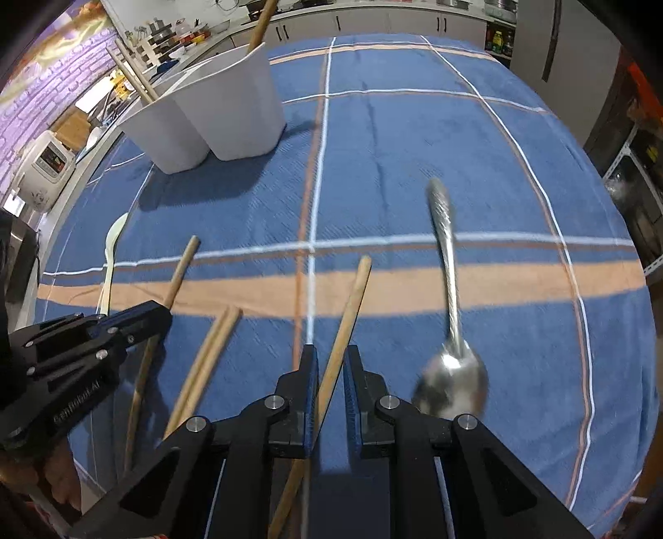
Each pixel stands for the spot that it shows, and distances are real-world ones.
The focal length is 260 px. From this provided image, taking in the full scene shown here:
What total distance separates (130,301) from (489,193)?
0.977 feet

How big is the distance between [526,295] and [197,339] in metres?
0.207

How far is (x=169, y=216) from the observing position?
0.644 ft

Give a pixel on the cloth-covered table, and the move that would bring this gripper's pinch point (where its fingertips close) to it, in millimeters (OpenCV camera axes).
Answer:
[456,145], offset (106, -154, 39)

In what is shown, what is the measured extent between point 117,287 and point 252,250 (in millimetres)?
151

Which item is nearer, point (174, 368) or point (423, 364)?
point (423, 364)

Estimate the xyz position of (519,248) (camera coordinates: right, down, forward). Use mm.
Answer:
(125, -25, 130)

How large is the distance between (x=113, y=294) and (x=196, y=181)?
0.448ft

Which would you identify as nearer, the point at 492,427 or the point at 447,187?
the point at 492,427

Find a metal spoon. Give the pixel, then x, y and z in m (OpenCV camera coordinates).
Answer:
(452, 290), at (0.069, 0.002, 0.129)

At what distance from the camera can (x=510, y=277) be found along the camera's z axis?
0.410 feet

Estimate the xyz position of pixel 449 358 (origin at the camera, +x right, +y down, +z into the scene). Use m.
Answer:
(0.061, 0.036, 0.114)

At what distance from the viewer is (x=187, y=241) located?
0.179 meters

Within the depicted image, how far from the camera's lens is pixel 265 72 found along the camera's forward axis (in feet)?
0.463

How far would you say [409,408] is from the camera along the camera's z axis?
7.4cm

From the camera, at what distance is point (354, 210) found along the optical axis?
0.160 metres

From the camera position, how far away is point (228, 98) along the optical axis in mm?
135

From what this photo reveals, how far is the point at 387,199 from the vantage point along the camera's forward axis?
159 mm

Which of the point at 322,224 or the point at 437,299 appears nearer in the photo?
the point at 437,299

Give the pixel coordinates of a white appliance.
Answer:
(46,166)
